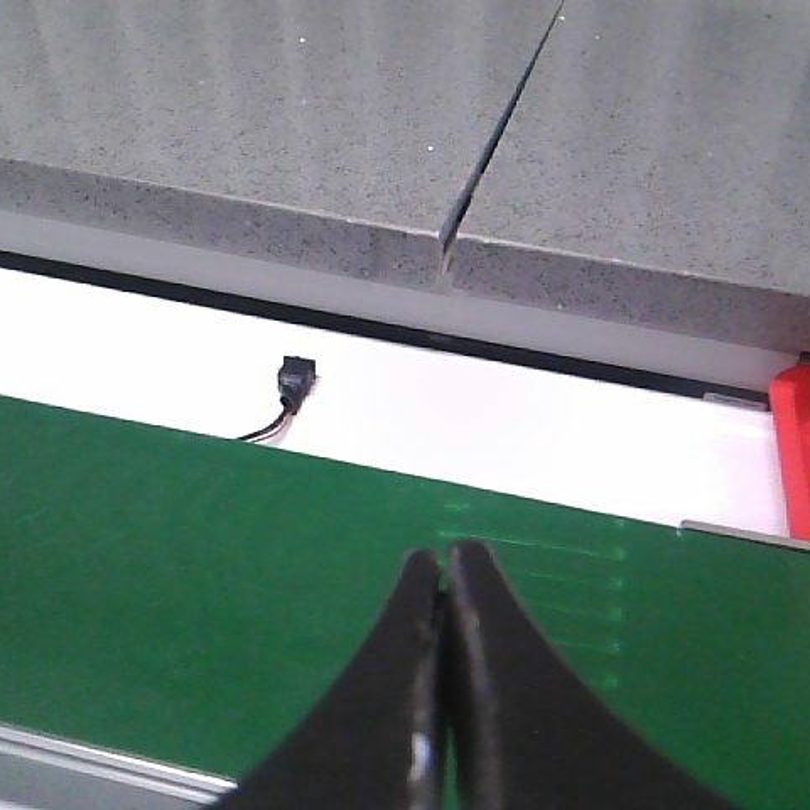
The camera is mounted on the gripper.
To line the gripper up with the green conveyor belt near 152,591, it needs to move five inches left.
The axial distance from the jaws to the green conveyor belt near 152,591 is seven inches.
